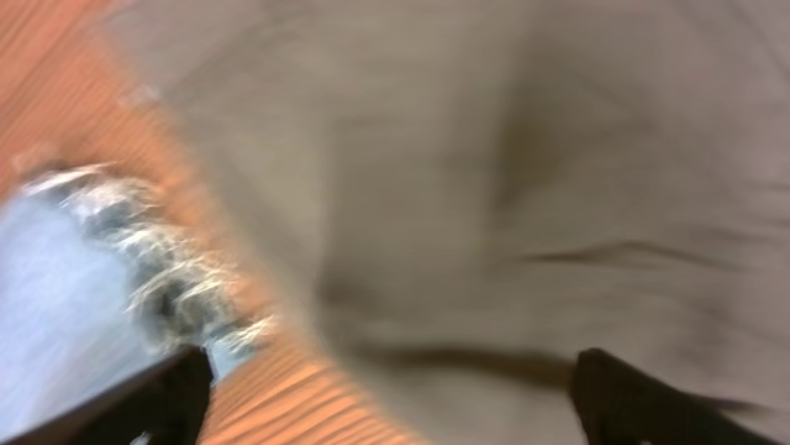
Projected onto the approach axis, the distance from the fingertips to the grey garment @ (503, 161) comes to 9.1 centimetres.
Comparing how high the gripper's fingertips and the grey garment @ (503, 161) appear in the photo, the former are lower.
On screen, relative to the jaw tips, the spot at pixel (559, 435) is lower.
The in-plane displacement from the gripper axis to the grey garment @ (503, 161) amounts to 4.6 centimetres right and 2.4 centimetres up.
